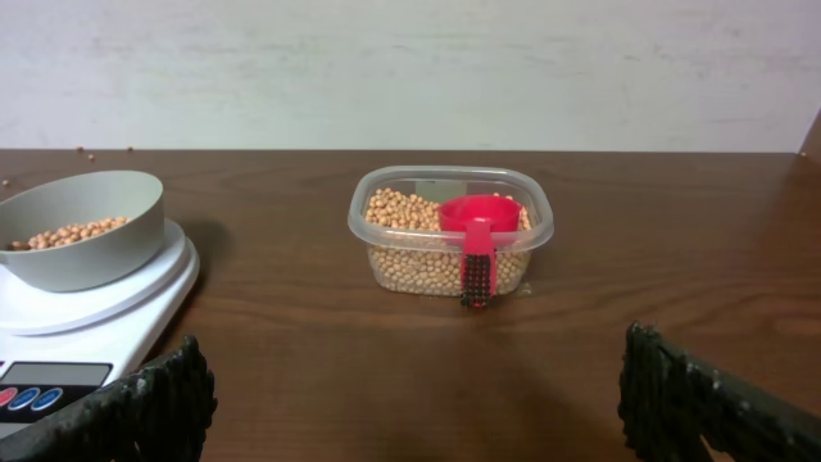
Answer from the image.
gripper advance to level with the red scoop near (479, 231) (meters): 0.202
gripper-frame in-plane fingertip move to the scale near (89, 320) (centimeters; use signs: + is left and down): (+22.2, +10.6)
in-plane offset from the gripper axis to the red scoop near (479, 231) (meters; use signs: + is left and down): (-0.051, +0.056)
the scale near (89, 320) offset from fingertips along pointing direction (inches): 6.3
